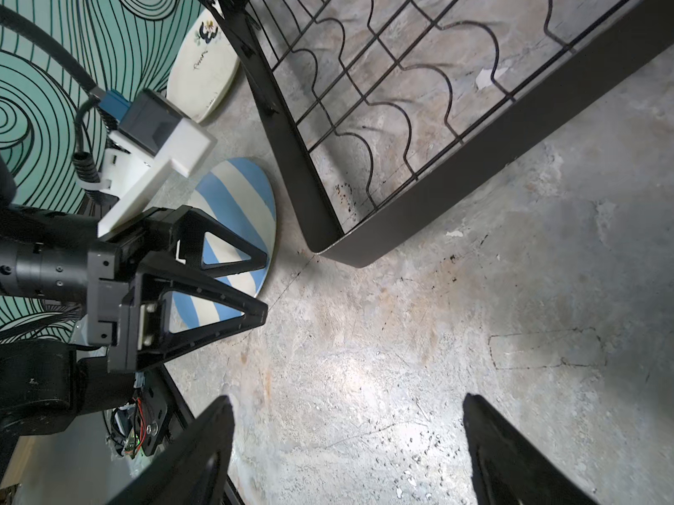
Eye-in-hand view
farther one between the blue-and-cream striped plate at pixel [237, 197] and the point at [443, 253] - The blue-and-cream striped plate at pixel [237, 197].
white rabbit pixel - Not found.
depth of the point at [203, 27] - 18.4 in.
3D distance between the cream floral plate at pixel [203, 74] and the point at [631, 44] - 20.2 in.
